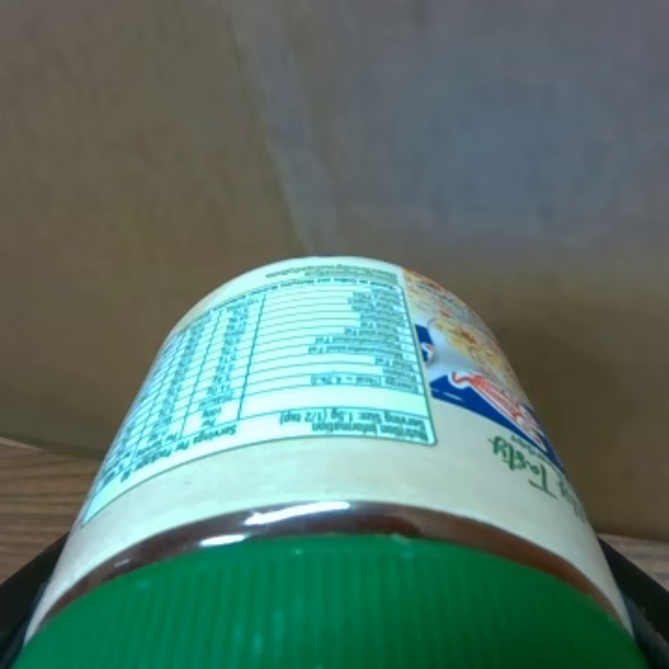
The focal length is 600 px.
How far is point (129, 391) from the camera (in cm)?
29.3
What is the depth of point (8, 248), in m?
0.253
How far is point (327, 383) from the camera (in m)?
0.074
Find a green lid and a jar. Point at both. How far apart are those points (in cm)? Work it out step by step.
Green lid: at (331, 601), depth ≈ 5.0 cm
Jar: at (331, 521), depth ≈ 5.7 cm
Difference across the image ≈ 0.4 cm
Depth difference = 5.7 - 5.0 = 0.7 cm
Straight-line distance = √(difference across the image² + depth difference²) = √(0.4² + 0.7²) = 0.8 cm
